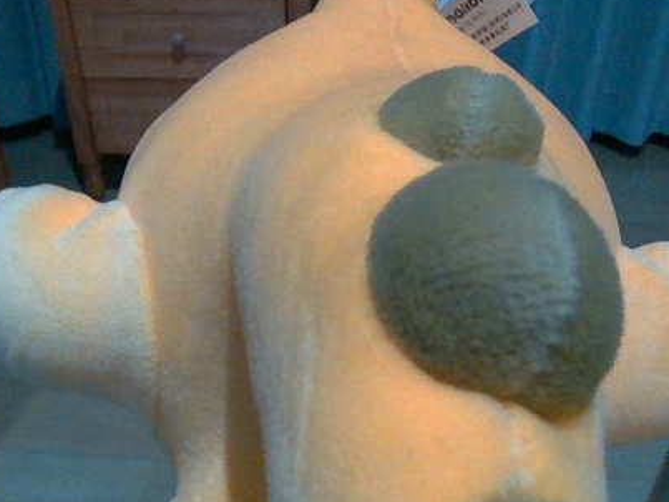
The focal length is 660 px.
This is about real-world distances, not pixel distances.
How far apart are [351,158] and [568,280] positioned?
28mm

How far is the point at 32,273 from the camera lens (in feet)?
0.432

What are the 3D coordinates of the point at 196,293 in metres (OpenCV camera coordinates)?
(-0.024, 0.008, 0.117)

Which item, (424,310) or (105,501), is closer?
(424,310)

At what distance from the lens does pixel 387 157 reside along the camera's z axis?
6.9cm

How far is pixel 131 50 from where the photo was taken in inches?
43.48

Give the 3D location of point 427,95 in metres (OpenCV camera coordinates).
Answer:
(0.010, -0.017, 0.073)

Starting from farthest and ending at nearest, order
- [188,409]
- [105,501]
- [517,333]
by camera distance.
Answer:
[105,501]
[188,409]
[517,333]

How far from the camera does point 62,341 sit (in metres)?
0.128

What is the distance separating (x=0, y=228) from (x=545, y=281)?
0.123 m

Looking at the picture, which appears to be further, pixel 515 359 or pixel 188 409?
pixel 188 409

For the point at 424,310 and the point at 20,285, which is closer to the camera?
the point at 424,310

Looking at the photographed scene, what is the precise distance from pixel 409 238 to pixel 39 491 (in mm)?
778

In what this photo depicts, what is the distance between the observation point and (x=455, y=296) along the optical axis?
2.17 inches

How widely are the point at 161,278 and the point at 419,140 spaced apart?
0.231ft

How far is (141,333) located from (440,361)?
8.3cm

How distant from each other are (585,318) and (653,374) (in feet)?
0.307

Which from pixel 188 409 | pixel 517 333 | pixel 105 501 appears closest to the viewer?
pixel 517 333

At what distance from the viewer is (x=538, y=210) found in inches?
2.21

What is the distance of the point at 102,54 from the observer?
1.107 metres

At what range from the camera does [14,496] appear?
704 millimetres

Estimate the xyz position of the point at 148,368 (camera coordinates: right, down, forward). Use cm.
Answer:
(-3.6, 2.2, 12.6)

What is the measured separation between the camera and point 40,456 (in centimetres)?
75.3
